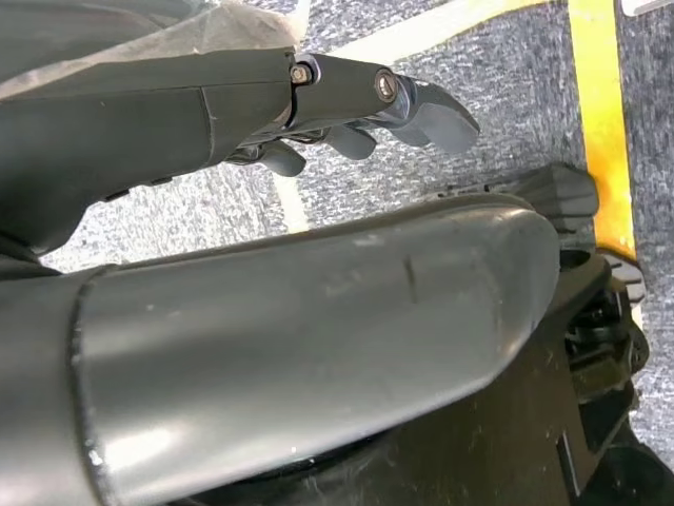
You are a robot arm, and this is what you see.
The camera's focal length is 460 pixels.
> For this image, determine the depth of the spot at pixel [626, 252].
54.8 cm
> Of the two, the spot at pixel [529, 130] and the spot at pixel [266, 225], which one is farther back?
the spot at pixel [266, 225]
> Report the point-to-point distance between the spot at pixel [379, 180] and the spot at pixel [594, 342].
48.4 cm
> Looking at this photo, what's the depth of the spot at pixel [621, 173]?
51.9 cm
